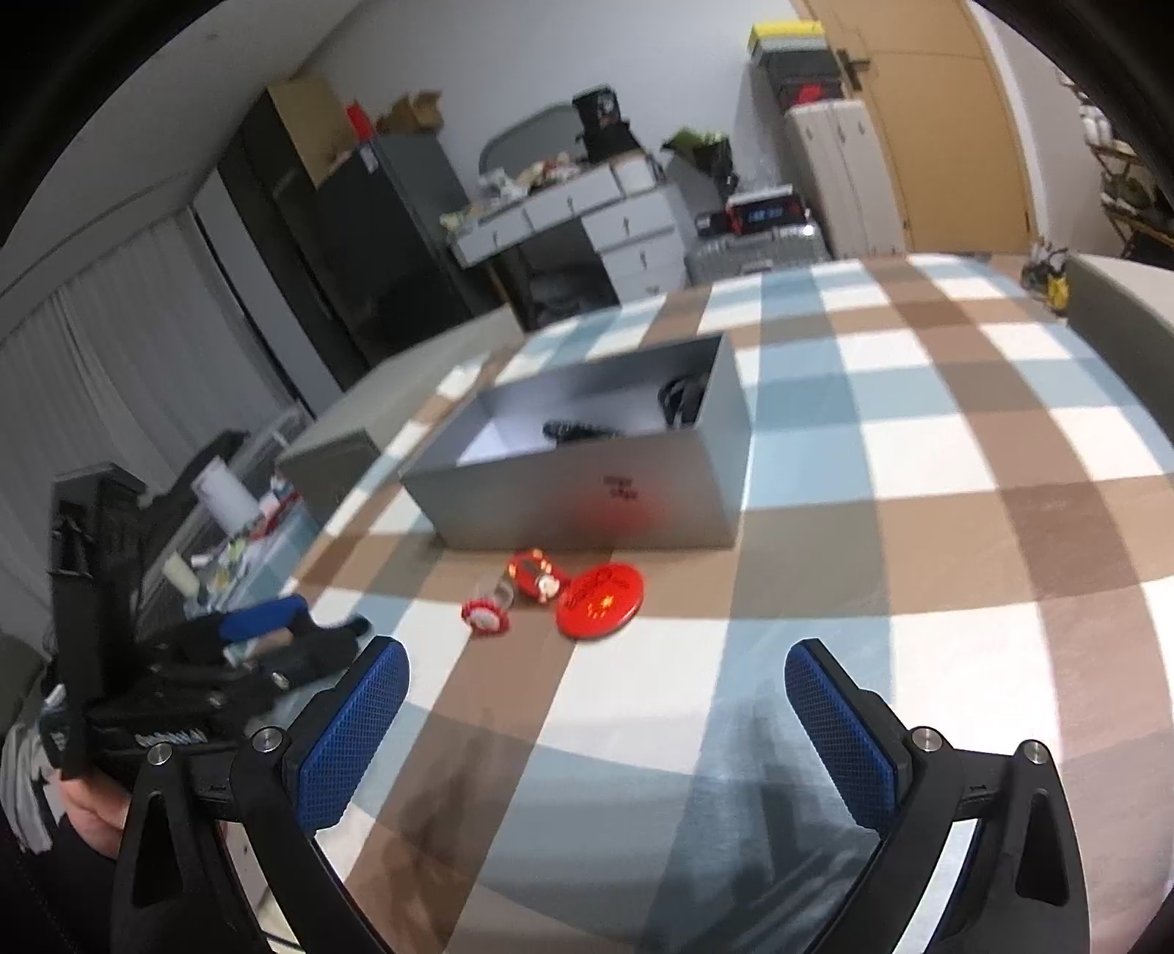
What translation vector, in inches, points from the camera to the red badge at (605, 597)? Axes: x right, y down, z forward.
(0.1, 1.5, 7.6)
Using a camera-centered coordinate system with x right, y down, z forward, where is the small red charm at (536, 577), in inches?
(-1.2, 1.3, 8.4)
